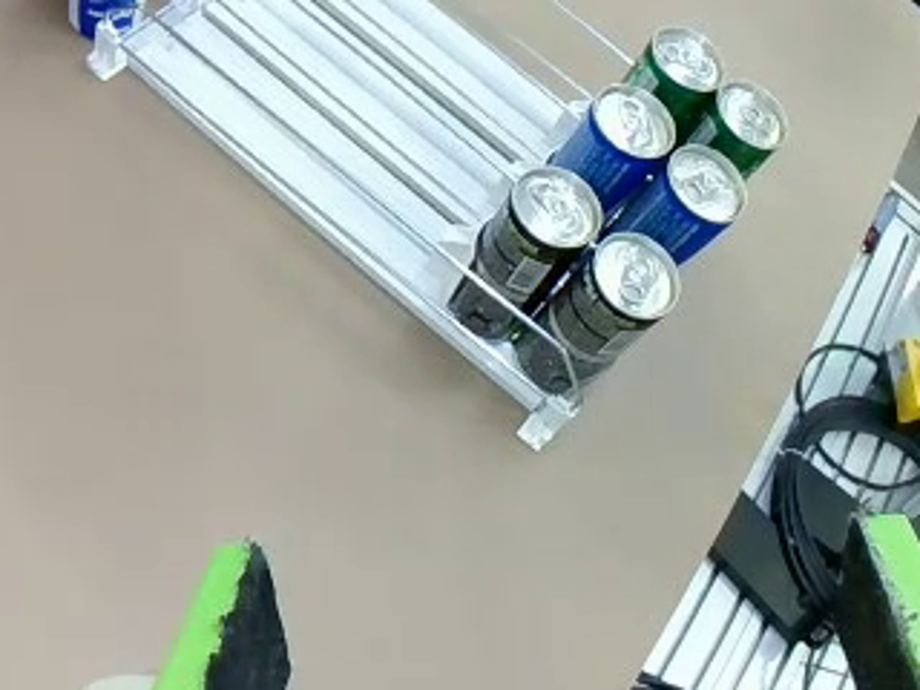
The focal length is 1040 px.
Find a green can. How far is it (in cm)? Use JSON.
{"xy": [748, 125], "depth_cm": 61.7}
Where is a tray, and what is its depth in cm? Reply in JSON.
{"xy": [383, 110], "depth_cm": 69.9}
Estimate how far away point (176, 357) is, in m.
0.57
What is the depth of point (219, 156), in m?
0.64
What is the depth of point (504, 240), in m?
0.56
